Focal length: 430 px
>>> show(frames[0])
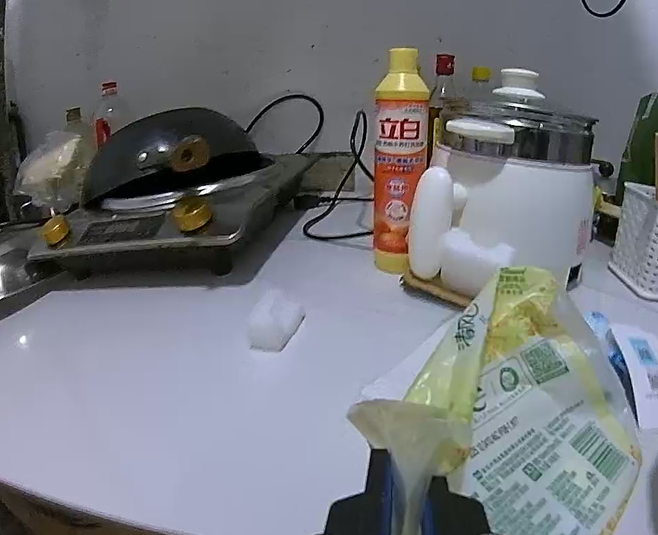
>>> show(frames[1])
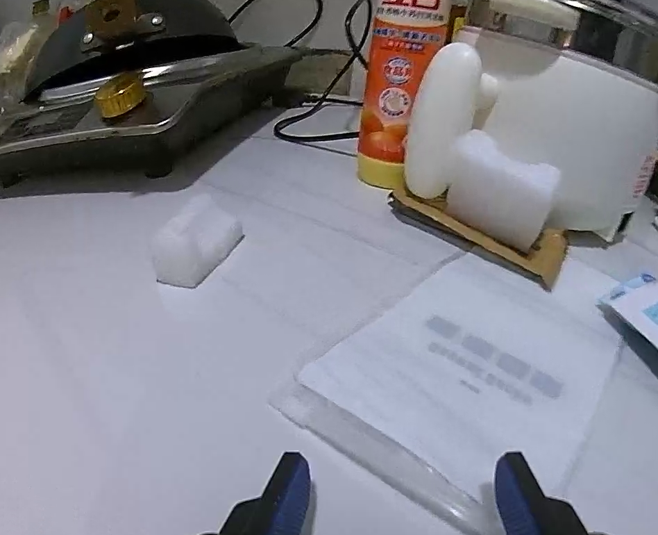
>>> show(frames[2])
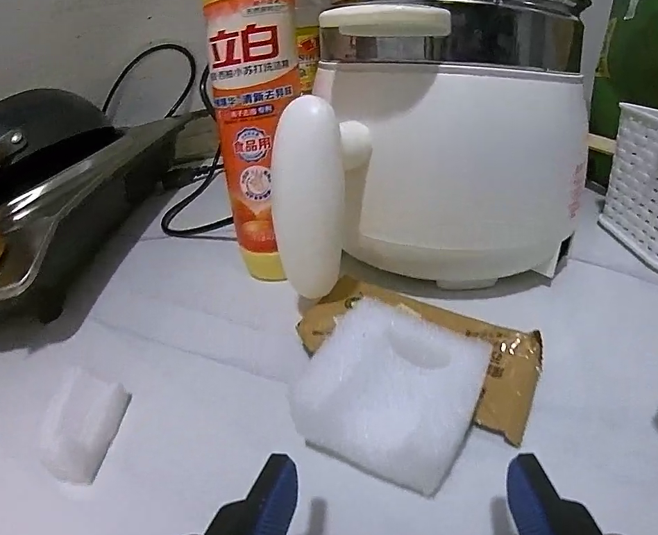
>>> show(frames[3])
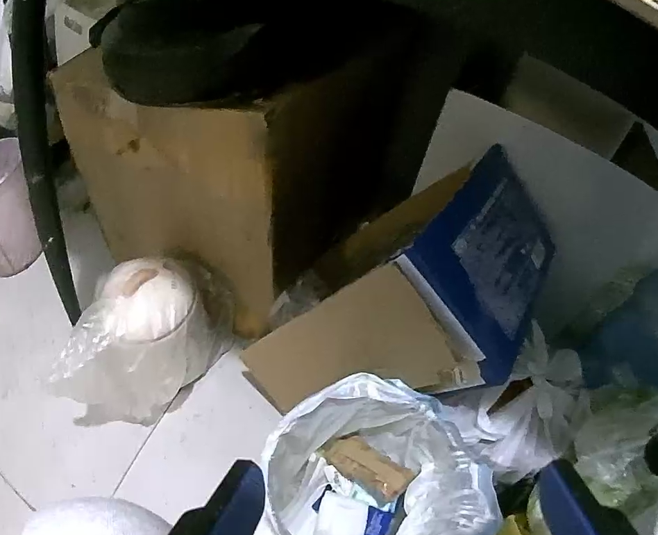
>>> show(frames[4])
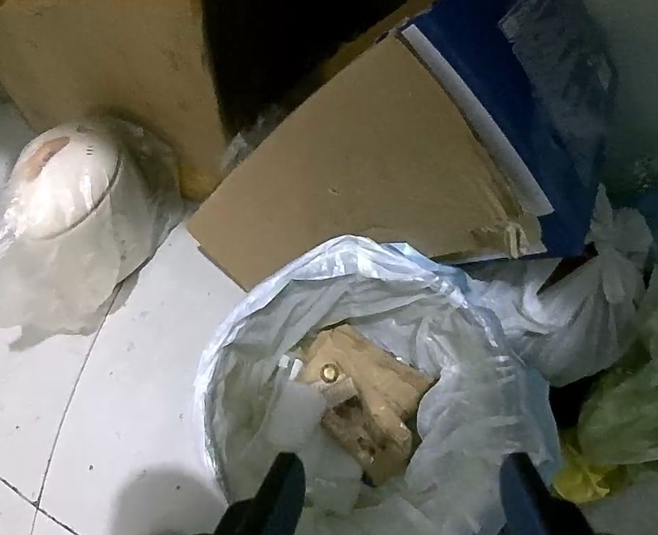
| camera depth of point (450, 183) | 23 centimeters |
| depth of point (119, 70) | 39 centimeters |
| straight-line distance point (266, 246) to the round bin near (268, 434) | 18 centimeters |
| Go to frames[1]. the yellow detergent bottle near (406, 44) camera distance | 27 centimeters |
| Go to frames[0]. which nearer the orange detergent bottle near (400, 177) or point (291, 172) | the orange detergent bottle near (400, 177) |
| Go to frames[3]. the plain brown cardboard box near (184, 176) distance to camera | 54 centimeters |
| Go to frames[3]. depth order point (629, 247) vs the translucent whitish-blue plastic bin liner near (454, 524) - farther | point (629, 247) |
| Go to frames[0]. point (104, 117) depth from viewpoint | 74 centimeters |
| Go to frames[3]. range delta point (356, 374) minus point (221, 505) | 37 centimeters |
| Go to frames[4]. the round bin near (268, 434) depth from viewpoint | 36 centimeters |
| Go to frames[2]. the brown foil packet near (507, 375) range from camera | 18 centimeters |
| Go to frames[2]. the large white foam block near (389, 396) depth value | 15 centimeters |
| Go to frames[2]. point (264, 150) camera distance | 24 centimeters |
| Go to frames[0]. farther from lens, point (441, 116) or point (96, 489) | point (441, 116) |
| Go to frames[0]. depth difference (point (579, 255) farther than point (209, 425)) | 12 centimeters |
